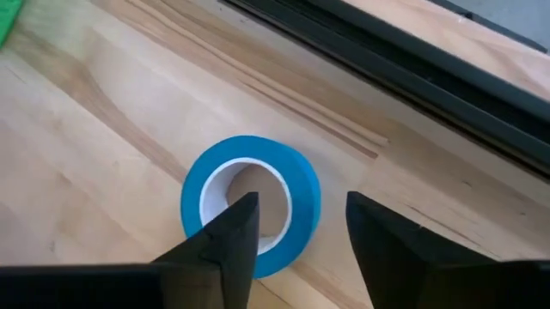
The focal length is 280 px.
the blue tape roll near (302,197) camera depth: 5 inches
